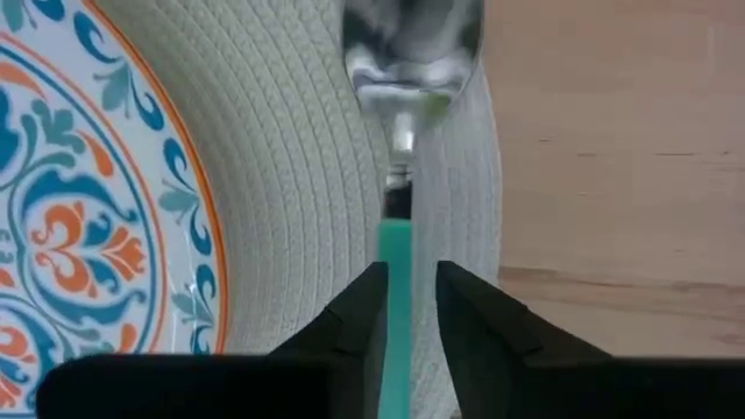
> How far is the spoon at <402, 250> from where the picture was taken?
Estimated at 119 mm.
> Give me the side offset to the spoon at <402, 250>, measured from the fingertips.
2 mm to the left, approximately.
